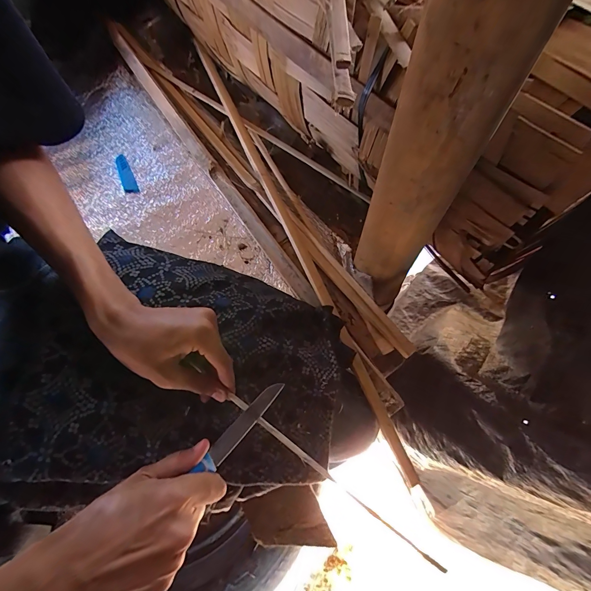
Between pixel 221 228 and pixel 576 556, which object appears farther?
pixel 221 228

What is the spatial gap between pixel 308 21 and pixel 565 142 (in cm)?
30.3

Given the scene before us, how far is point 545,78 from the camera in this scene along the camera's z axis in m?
0.28

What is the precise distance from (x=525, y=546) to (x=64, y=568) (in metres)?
0.49

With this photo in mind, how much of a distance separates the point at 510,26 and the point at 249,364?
312mm

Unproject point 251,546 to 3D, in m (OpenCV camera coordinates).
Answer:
(-0.072, 0.412, 0.523)

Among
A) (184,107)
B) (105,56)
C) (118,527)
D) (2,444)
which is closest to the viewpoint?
(118,527)

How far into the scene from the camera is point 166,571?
0.23 metres

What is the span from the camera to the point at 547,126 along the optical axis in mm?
264

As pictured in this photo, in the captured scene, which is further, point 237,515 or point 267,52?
point 237,515

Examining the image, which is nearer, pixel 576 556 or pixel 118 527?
pixel 118 527

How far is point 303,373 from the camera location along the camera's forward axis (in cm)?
34.0

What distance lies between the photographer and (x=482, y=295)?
61.7 cm

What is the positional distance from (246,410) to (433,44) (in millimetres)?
322

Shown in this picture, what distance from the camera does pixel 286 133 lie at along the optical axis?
2.207 ft

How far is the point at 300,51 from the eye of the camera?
388 mm

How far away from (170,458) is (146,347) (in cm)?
9.6

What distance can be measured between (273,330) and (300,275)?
0.508ft

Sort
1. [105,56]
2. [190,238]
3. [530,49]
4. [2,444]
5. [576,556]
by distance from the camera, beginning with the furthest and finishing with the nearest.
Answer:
[105,56]
[190,238]
[576,556]
[2,444]
[530,49]

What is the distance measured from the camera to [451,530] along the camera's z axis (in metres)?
0.48

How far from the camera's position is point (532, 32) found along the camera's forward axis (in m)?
0.18

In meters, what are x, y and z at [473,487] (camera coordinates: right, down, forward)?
(0.225, 0.243, 0.403)

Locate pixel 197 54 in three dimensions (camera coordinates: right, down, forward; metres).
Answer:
(-0.219, -0.540, 0.713)
